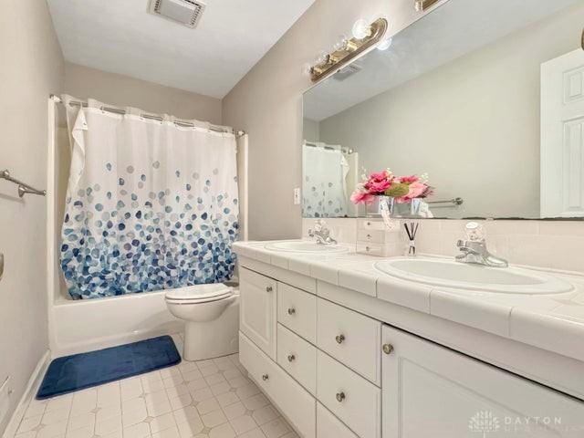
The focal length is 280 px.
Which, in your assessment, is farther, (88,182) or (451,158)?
(88,182)

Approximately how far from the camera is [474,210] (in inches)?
40.6

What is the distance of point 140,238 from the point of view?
2182mm

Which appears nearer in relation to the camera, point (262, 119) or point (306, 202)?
point (306, 202)

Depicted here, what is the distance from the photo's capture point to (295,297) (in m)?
1.11

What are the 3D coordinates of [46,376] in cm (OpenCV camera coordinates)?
(-144, 92, 163)

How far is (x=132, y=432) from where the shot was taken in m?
1.23

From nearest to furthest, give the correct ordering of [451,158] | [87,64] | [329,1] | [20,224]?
[451,158], [20,224], [329,1], [87,64]

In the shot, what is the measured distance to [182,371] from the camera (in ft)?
5.61

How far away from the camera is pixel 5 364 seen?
113 centimetres

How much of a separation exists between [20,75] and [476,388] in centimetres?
208

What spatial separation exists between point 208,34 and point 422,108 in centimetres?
165

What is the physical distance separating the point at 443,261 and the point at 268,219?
1.47m

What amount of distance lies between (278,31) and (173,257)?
1913 millimetres

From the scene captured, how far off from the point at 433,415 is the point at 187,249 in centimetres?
211

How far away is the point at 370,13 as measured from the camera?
1408 millimetres

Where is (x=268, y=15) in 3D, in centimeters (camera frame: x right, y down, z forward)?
(-15, -135, 184)

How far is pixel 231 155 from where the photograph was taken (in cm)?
258

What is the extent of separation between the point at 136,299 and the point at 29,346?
0.68 m

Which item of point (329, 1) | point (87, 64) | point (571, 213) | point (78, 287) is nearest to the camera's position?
point (571, 213)

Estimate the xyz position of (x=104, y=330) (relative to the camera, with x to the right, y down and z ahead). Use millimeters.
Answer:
(-1343, 801, 1988)

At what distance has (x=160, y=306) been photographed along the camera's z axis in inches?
85.9
